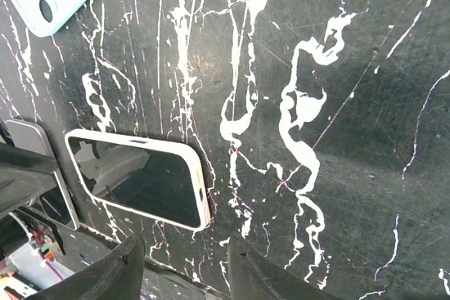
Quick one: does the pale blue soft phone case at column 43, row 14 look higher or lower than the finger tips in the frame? In the frame, the pale blue soft phone case at column 43, row 14 appears higher than the finger tips.
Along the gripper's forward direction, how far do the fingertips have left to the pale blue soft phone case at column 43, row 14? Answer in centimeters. 18.4 cm or so.
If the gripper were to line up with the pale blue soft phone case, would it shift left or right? I'm going with left.
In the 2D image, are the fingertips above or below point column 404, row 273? The fingertips appear above point column 404, row 273 in the 2D image.
